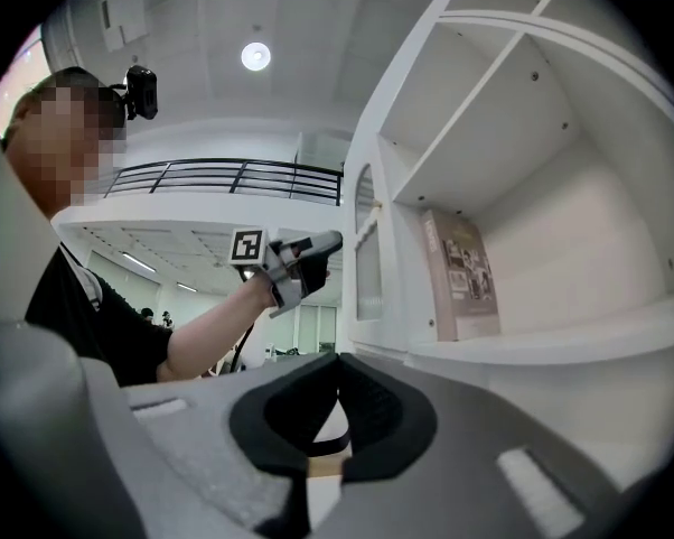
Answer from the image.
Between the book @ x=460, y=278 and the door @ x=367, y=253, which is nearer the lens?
The book
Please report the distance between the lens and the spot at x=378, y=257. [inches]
About 17.1 in
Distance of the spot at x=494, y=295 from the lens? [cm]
About 30.8 cm
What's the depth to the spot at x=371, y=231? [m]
About 0.480 m
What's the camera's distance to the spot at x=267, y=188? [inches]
About 87.6 in
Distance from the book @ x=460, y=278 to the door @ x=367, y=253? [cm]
About 27.4 cm
